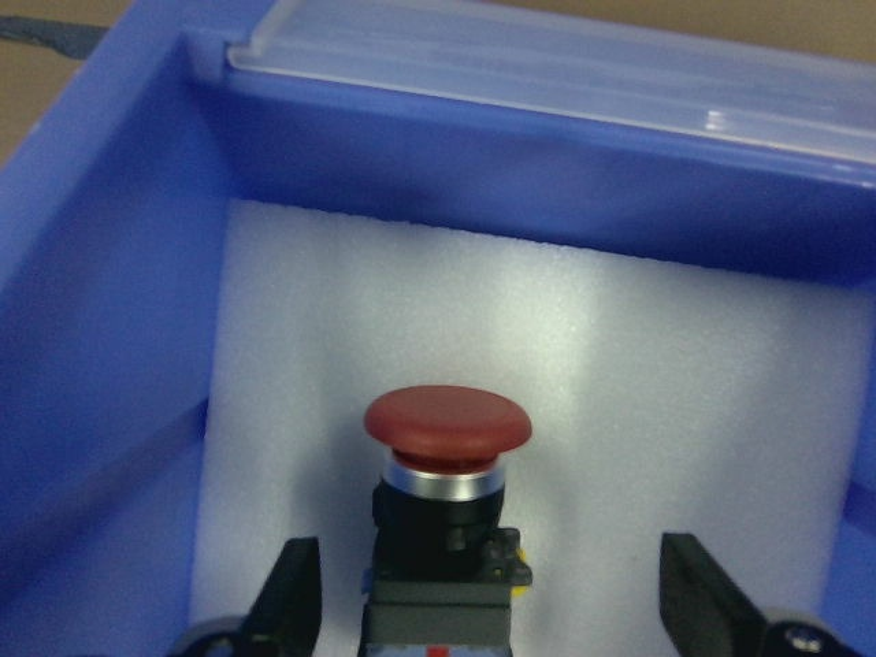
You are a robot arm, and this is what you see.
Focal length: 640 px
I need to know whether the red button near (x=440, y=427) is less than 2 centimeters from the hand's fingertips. no
